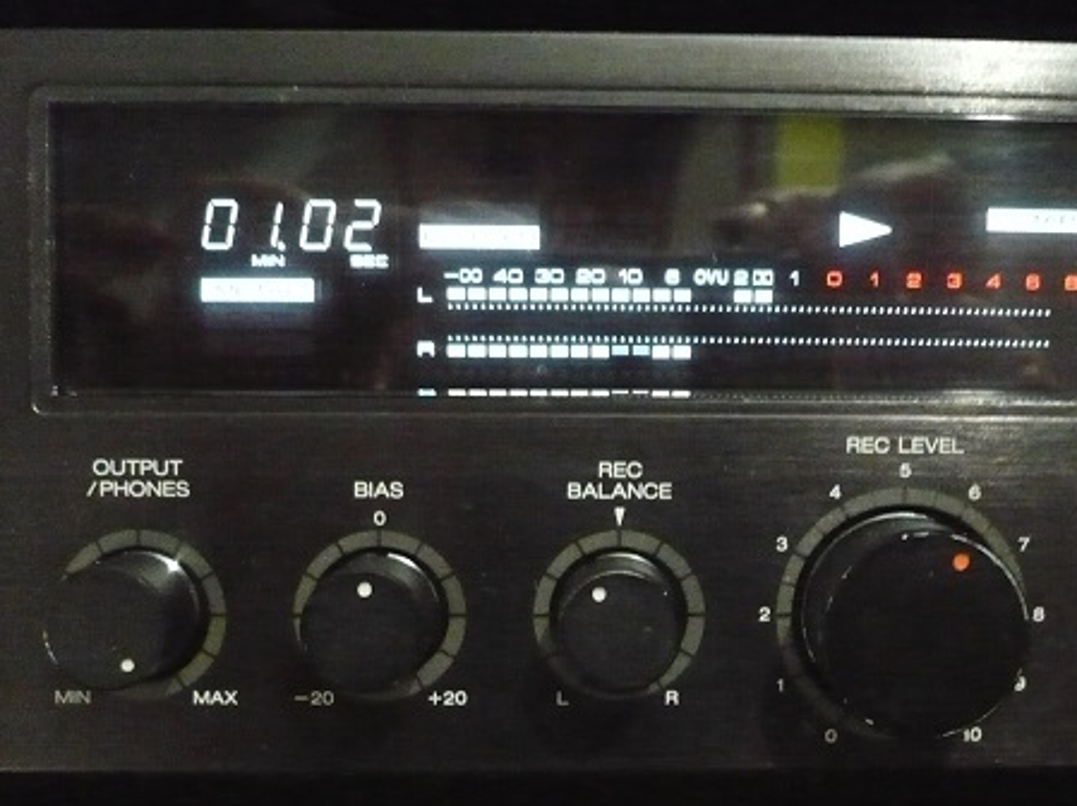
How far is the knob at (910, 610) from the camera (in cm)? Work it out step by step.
Opposite edges: (793, 624), (1029, 624)
Physical size ≈ 3.2 cm
Size in the image = 1029 - 793 = 236 px
Focal length ≈ 1490 px
Depth = focal length × physical size / size in the image = 1490 × 3.2 / 236 = 20.2 cm
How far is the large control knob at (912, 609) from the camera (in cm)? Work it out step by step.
Opposite edges: (795, 624), (1028, 624)
Physical size ≈ 3.1 cm
Size in the image = 1028 - 795 = 233 px
Depth = focal length × physical size / size in the image = 1490 × 3.1 / 233 = 19.8 cm
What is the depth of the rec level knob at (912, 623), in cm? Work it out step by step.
Opposite edges: (795, 623), (1029, 623)
Physical size ≈ 3.1 cm
Size in the image = 1029 - 795 = 234 px
Depth = focal length × physical size / size in the image = 1490 × 3.1 / 234 = 19.7 cm
